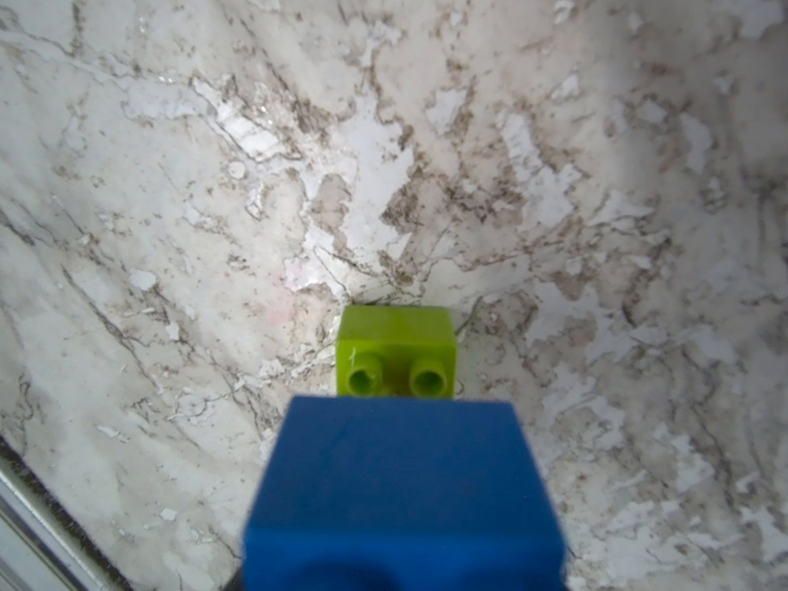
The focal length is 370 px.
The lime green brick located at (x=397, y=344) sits 0.030m from the gripper's fingertips.
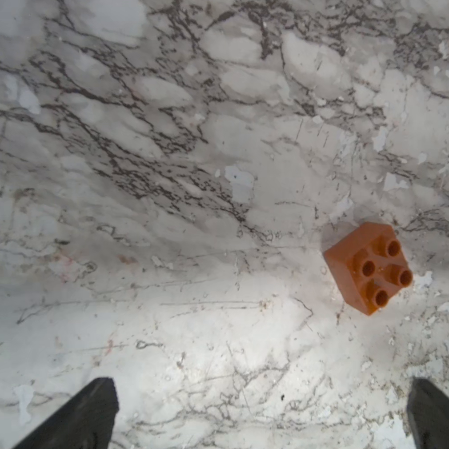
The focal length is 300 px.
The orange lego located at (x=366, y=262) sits 0.077m from the gripper's fingertips.
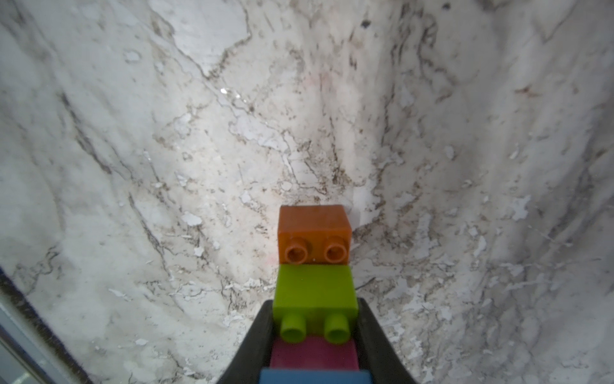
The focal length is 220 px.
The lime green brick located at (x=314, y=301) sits 0.026m from the gripper's fingertips.
